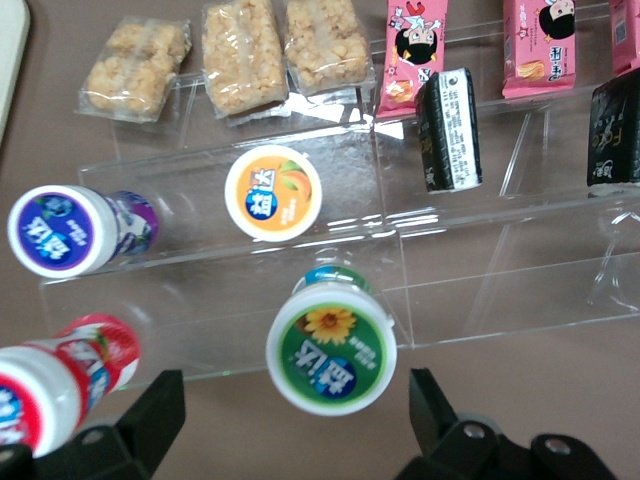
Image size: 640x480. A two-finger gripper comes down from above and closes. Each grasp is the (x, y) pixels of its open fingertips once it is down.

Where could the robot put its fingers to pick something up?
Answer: [[237, 230], [326, 163]]

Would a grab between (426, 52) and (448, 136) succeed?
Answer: No

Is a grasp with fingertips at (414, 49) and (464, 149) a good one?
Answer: No

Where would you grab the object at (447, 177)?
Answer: [[420, 78], [470, 194]]

